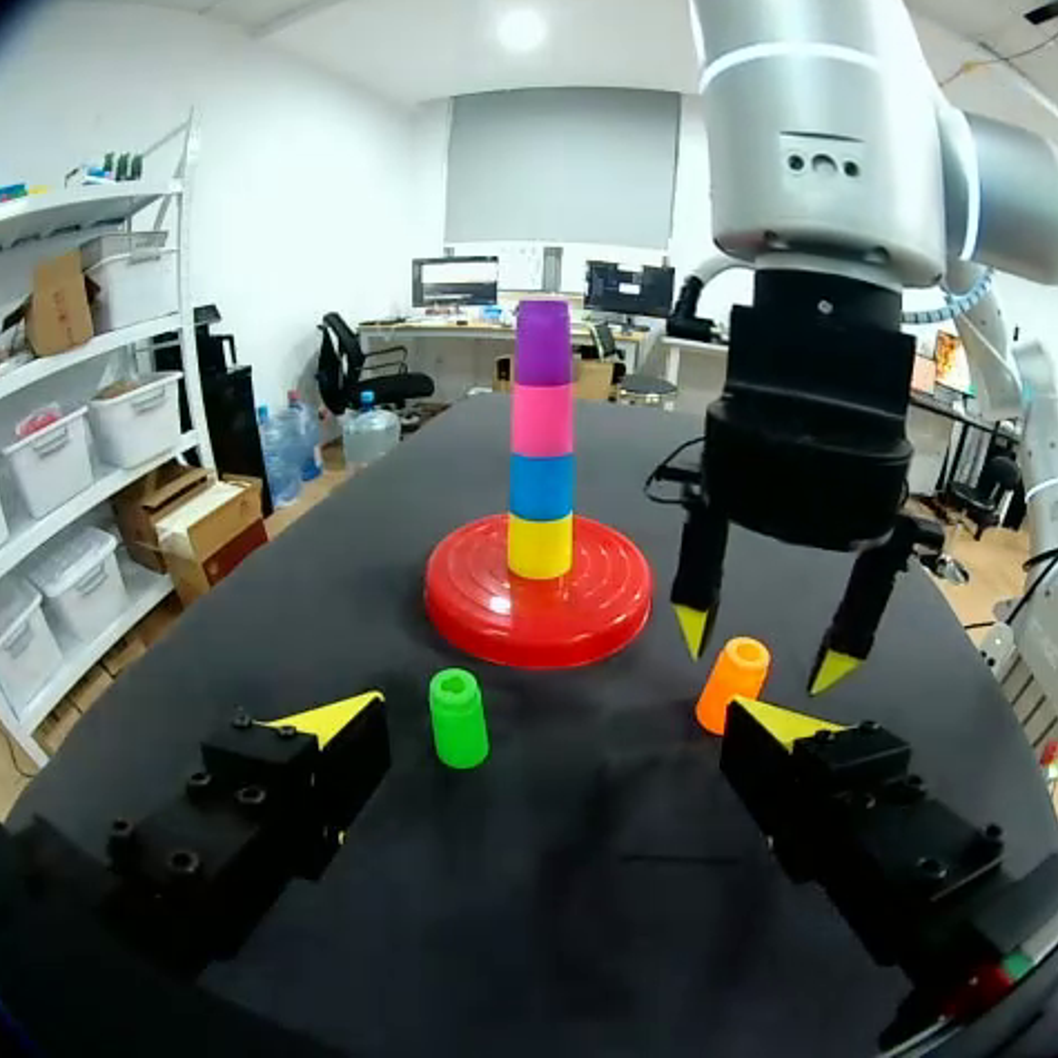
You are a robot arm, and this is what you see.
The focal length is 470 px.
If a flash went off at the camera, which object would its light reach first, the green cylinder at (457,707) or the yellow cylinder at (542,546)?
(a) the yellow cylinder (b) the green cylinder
b

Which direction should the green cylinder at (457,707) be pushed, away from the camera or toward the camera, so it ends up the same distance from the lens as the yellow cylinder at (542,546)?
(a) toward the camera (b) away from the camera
b

